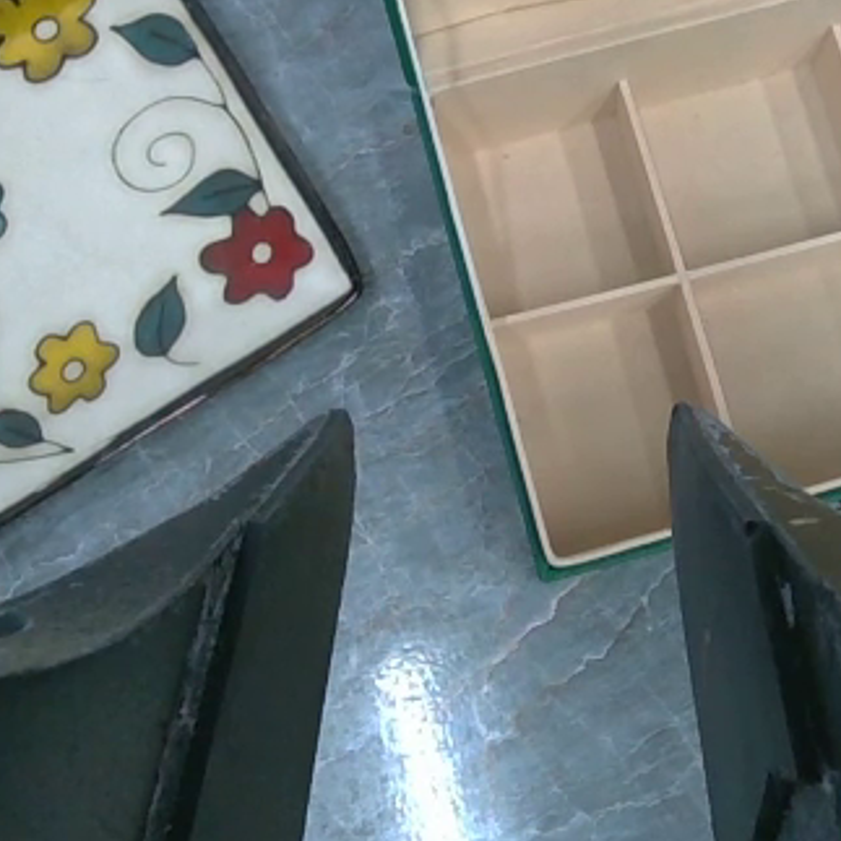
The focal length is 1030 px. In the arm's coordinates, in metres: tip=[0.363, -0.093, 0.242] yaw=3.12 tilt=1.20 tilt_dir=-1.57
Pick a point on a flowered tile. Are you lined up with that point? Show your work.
Flowered tile: at (11, 220)
Where the gripper would land if it went straight down: (539, 543)
Offset right in the picture ≈ -0.206 m
Offset up in the picture ≈ 0.129 m
Picture right, in the arm's axes = (cos(yaw), sin(yaw)) = (cos(3.12), sin(3.12)) = (-1.000, 0.022)
Picture up, in the arm's axes = (-sin(yaw), cos(yaw)) = (-0.022, -1.000)
Move = offset right · picture right + offset up · picture up = -0.206 · (-1.000, 0.022) + 0.129 · (-0.022, -1.000) = (0.203, -0.134) m
Goal = tip + move = (0.363, -0.093) + (0.203, -0.134) = (0.566, -0.227) m
Length of the move = √(0.203² + (-0.134)²) = 0.243 m
Lined up (within 0.02 m)? 0.243 ≥ 0.02, so no
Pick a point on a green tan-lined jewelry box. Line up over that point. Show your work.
Green tan-lined jewelry box: at (732, 50)
Where the gripper would land if it went straight down: (539, 543)
Offset right in the picture ≈ 0.072 m
Offset up in the picture ≈ 0.181 m
Picture right, in the arm's axes = (cos(yaw), sin(yaw)) = (cos(3.12), sin(3.12)) = (-1.000, 0.022)
Picture up, in the arm's axes = (-sin(yaw), cos(yaw)) = (-0.022, -1.000)
Move = offset right · picture right + offset up · picture up = 0.072 · (-1.000, 0.022) + 0.181 · (-0.022, -1.000) = (-0.076, -0.179) m
Goal = tip + move = (0.363, -0.093) + (-0.076, -0.179) = (0.287, -0.272) m
Length of the move = √((-0.076)² + (-0.179)²) = 0.194 m
Already lined up (within 0.02 m)? 0.194 ≥ 0.02, so no
